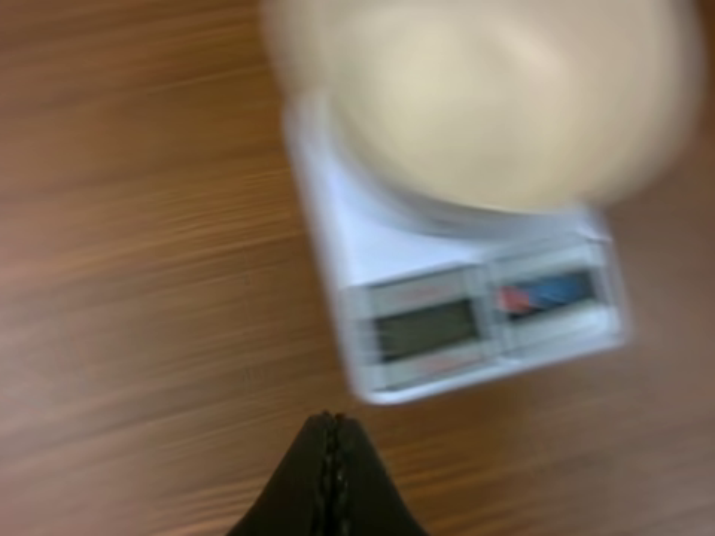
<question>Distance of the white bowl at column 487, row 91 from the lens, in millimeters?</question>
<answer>The white bowl at column 487, row 91 sits about 264 millimeters away.</answer>
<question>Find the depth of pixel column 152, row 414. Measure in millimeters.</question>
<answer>Its depth is about 241 millimeters.</answer>
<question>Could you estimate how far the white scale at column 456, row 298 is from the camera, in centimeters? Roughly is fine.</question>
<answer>26 centimeters from the camera.</answer>
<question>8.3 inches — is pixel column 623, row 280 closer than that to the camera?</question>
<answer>no</answer>
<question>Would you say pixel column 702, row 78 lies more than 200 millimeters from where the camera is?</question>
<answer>yes</answer>
